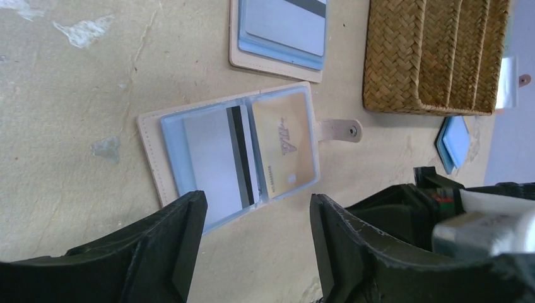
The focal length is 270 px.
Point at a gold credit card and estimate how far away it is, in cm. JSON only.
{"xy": [279, 113], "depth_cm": 23.4}
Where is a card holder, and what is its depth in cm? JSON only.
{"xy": [231, 145], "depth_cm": 22.0}
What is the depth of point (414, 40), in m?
0.264
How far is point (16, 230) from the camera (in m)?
0.153
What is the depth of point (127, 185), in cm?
18.4
